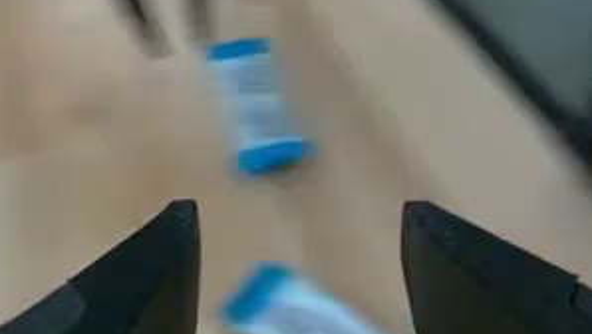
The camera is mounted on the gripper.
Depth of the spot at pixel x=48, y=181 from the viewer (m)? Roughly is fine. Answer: 0.32 metres
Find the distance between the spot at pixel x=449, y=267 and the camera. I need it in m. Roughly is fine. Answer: 0.09 metres
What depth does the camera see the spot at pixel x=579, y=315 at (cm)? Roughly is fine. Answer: 7 centimetres
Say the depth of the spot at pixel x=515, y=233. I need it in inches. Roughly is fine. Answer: 12 inches
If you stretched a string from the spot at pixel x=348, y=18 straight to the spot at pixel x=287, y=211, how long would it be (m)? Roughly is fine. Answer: 0.15 metres
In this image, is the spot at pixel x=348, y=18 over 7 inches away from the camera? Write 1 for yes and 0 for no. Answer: 1
